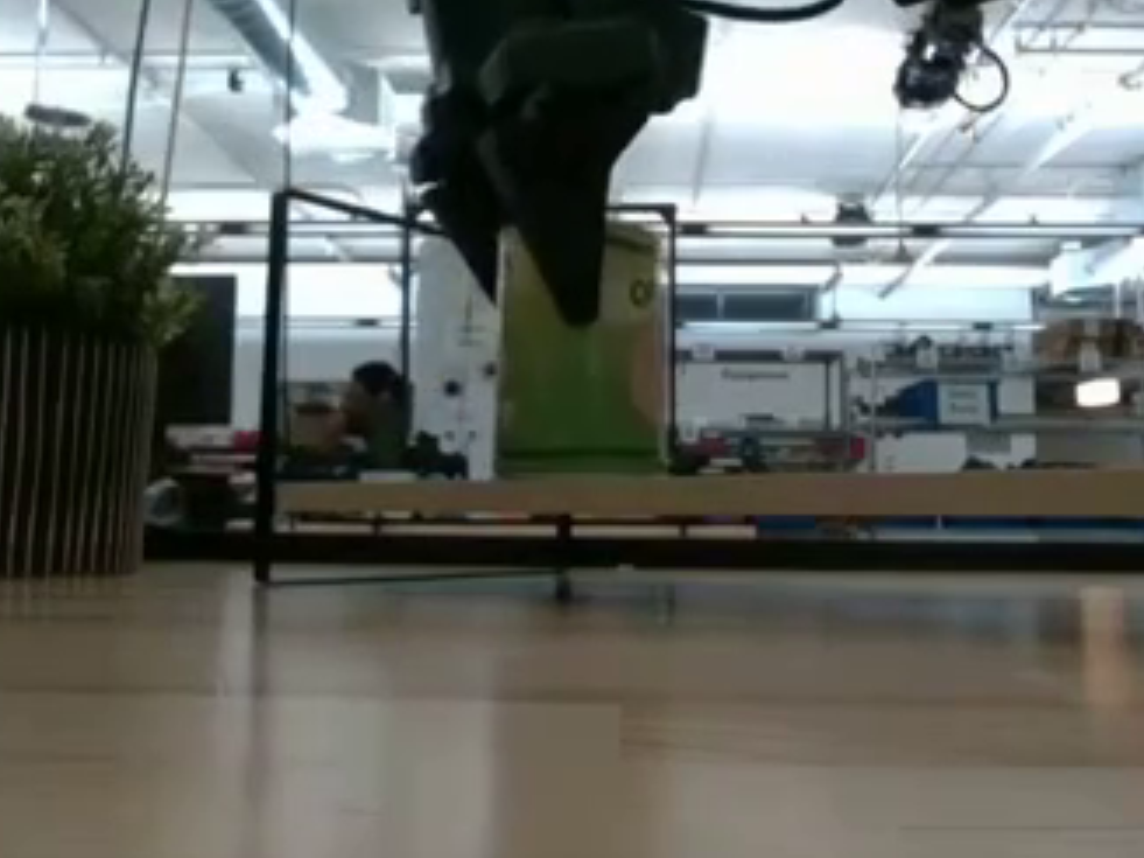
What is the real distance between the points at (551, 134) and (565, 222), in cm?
3.2
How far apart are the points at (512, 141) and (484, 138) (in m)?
0.010
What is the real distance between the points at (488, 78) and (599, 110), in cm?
4.2
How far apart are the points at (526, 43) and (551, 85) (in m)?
0.015
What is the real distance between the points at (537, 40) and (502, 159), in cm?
4.5
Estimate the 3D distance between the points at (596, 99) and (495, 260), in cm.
12.4
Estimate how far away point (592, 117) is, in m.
0.390
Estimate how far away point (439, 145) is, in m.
0.500
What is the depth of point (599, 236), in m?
0.416
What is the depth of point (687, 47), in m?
0.458
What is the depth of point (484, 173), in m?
0.505
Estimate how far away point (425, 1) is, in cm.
44.5
